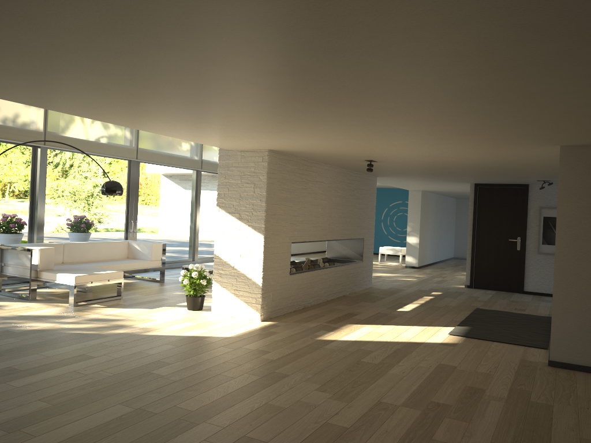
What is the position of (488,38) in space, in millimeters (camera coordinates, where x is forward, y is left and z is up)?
(1958, -739, 676)

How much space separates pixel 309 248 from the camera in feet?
51.6

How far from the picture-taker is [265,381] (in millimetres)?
3764

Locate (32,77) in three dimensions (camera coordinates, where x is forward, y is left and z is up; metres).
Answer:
(2.91, 1.50, 0.78)

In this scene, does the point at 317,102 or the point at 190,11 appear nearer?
the point at 190,11

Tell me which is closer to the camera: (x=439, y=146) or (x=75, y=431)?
(x=75, y=431)

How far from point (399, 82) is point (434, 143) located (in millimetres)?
2230

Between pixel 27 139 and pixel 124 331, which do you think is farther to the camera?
pixel 27 139

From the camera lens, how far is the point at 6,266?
6.76m

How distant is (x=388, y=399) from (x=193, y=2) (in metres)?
2.84

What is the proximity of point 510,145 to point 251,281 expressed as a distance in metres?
3.07

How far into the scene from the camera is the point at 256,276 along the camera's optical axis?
5.83 metres

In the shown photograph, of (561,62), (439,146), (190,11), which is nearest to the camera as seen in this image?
(190,11)

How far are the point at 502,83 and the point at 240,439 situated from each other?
2.33 metres

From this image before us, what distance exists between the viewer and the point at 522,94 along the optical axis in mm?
2783

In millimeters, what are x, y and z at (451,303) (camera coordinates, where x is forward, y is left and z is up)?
(7720, -2355, -1331)

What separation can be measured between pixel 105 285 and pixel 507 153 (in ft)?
19.7

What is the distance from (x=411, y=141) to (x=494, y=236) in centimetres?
544

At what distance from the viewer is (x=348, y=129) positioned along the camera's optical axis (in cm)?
419

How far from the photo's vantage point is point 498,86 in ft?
8.70

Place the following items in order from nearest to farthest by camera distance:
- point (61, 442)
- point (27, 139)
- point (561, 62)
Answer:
point (561, 62)
point (61, 442)
point (27, 139)

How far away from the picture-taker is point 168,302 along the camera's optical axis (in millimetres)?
6699

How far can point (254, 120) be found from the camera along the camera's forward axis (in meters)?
3.99
